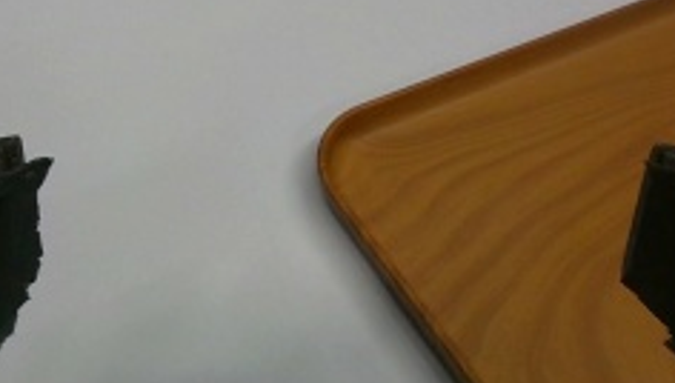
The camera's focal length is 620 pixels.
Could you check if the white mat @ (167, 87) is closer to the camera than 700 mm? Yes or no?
Yes.

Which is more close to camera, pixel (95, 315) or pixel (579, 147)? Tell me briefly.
Pixel (95, 315) is closer to the camera.

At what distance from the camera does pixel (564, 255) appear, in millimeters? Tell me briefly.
The depth is 231 mm.

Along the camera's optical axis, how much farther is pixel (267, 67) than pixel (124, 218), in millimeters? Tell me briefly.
Roughly 60 mm.

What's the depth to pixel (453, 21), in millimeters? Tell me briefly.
Its depth is about 318 mm.

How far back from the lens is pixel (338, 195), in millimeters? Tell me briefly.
Depth: 231 mm.

